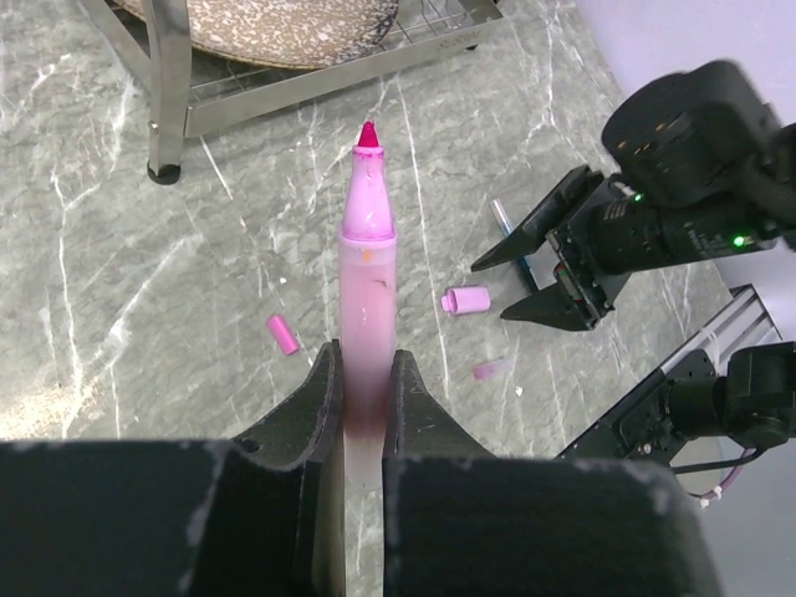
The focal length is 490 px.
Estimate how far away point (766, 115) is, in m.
0.26
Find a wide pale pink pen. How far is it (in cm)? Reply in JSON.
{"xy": [368, 241], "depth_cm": 11.0}
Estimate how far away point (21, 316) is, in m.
0.30
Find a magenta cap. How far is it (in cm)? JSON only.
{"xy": [277, 326], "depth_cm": 37.2}
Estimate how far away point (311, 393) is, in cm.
10.2
